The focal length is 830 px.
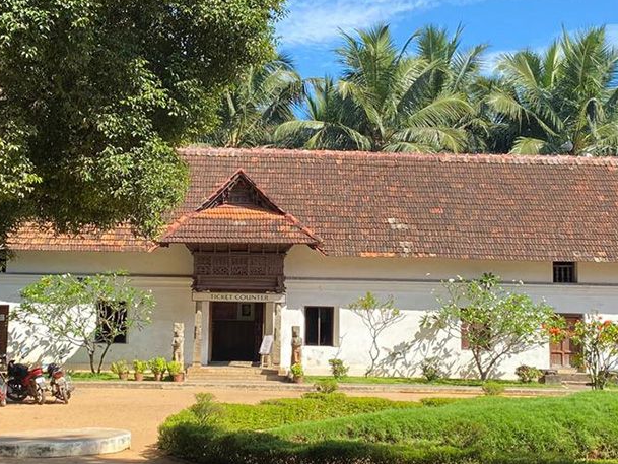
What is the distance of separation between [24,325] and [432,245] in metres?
10.6

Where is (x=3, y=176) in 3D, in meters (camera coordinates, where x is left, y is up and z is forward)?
(4.55, 0.83, 12.25)

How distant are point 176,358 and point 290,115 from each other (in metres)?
15.9

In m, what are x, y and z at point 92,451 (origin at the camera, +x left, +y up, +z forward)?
(2.56, -2.60, 9.75)

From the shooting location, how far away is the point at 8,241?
2043 cm

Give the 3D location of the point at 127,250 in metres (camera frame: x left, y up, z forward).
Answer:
(4.53, -0.46, 20.56)

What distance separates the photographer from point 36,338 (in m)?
20.9

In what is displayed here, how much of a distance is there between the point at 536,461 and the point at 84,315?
49.0 ft

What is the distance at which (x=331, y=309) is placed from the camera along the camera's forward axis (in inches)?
844

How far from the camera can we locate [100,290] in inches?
772

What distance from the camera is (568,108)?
3053 centimetres

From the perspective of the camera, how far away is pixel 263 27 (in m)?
13.7

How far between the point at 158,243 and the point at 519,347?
942 centimetres

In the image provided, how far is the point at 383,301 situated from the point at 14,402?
32.3 ft

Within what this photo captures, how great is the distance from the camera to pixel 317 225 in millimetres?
21381

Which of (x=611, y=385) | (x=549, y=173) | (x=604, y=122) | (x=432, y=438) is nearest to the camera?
(x=432, y=438)

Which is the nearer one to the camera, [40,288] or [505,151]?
[40,288]

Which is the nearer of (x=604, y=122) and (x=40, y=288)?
(x=40, y=288)

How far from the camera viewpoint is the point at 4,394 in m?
13.9

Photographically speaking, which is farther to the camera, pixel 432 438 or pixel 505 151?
pixel 505 151

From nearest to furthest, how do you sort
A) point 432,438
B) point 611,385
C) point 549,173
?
point 432,438
point 611,385
point 549,173

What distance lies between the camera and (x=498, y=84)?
109 ft

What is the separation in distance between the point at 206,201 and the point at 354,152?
5.23 m
